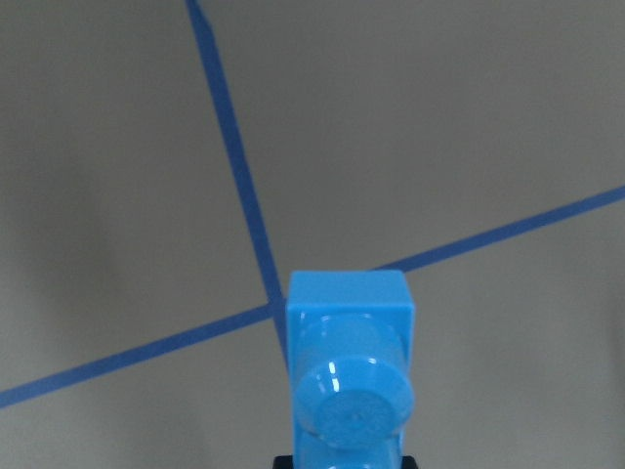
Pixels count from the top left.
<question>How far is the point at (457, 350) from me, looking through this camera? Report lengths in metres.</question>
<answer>0.330 metres</answer>
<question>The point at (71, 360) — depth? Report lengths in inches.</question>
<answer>10.5 inches</answer>
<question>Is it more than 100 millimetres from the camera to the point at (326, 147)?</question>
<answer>yep</answer>
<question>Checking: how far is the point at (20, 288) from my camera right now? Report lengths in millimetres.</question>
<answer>250 millimetres</answer>
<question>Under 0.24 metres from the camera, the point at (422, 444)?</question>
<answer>nope</answer>
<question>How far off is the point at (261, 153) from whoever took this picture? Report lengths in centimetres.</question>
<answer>26.3 centimetres</answer>
